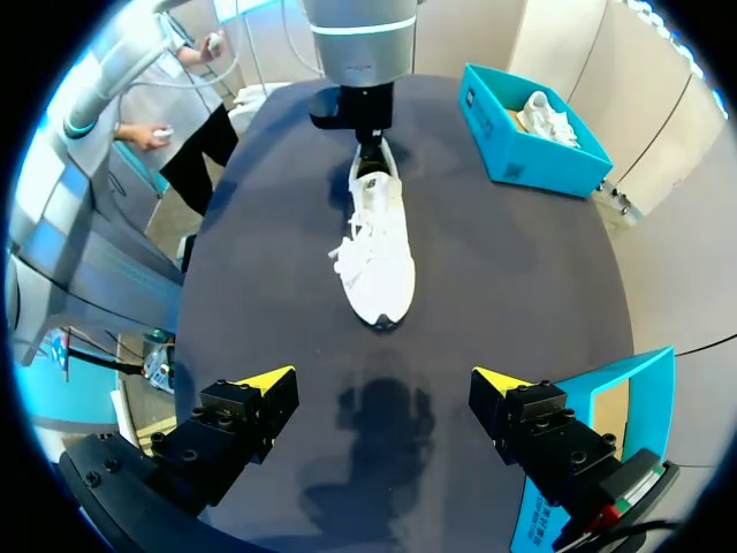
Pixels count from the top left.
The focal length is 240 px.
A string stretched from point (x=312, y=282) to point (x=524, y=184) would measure 0.48 m.
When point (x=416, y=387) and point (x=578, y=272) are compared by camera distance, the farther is point (x=578, y=272).
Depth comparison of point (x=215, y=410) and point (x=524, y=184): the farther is point (x=524, y=184).
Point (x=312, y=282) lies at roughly 0.37 m from the camera.
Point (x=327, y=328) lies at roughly 0.35 m from the camera.
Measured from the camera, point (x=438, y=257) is 0.39 m away.
